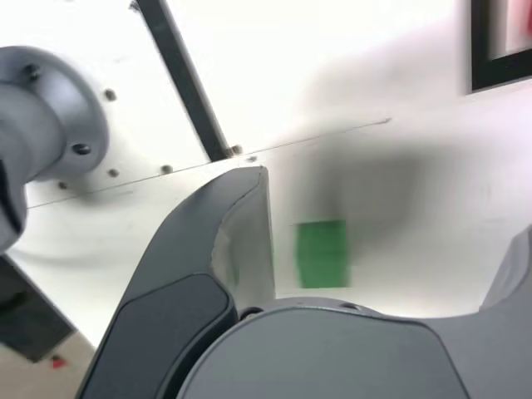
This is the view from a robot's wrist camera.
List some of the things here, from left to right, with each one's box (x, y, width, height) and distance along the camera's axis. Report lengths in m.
red object: [52, 355, 14, 14], 2.227 m
black frame: [137, 0, 92, 161], 0.212 m
black frame: [470, 0, 62, 91], 0.200 m

